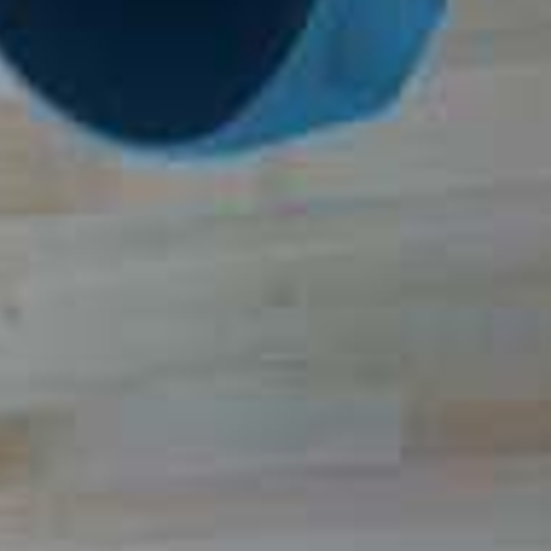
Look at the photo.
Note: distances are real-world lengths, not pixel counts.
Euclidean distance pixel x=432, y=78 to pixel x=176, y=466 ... 17.7 cm.
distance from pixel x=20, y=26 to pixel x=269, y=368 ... 18.5 cm.
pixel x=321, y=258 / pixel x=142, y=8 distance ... 12.8 cm.
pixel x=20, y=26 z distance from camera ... 14.2 cm.
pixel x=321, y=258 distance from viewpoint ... 28.4 cm.
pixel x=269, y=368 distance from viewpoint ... 30.9 cm.
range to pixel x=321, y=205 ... 27.3 cm.
